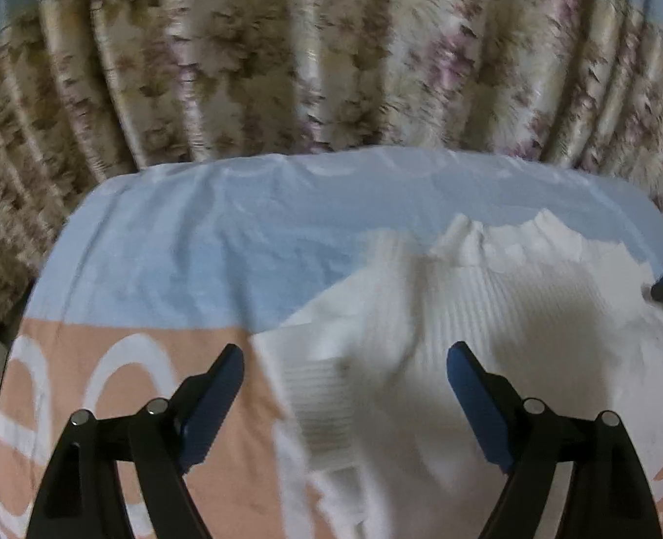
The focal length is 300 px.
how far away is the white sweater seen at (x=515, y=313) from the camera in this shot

8.1 in

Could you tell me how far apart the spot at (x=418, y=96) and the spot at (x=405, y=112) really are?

2.0 in

